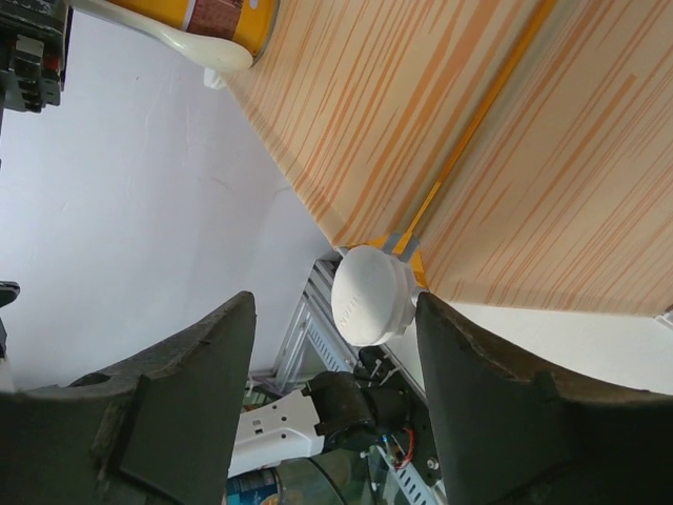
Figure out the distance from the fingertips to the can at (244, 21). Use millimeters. Around 189 mm.
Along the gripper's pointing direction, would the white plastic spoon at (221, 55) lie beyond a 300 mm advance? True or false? False.
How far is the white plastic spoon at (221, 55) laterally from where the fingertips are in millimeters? Left: 69 mm.
